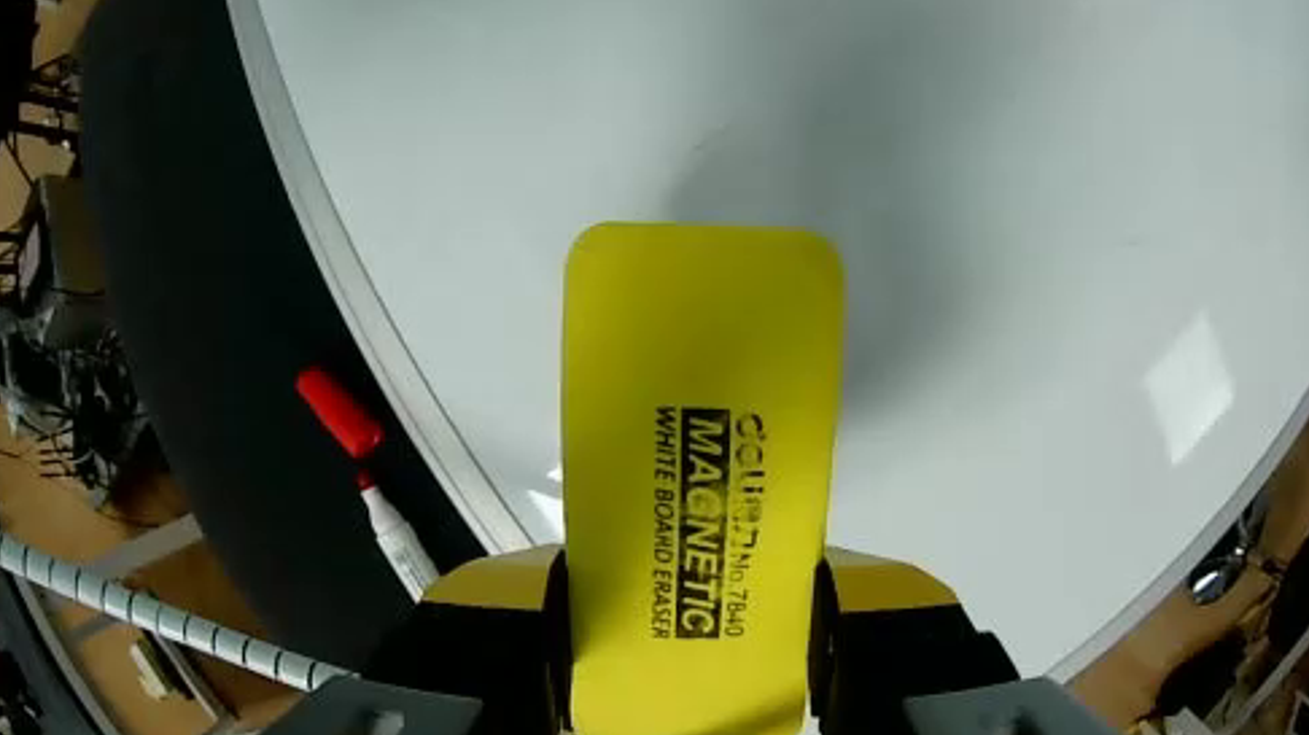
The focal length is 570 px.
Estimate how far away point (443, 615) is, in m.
0.071
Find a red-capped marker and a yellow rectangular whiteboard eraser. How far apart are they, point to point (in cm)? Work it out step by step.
Red-capped marker: at (356, 437), depth ≈ 17.8 cm
Yellow rectangular whiteboard eraser: at (701, 461), depth ≈ 8.7 cm
Difference in the image plane ≈ 12.5 cm
Depth difference = 17.8 - 8.7 = 9.1 cm
Total distance = sqrt(difference in the image plane^2 + depth difference^2) = sqrt(12.5^2 + 9.1^2) = 15.5 cm
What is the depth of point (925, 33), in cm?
16.8
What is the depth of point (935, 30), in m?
0.167
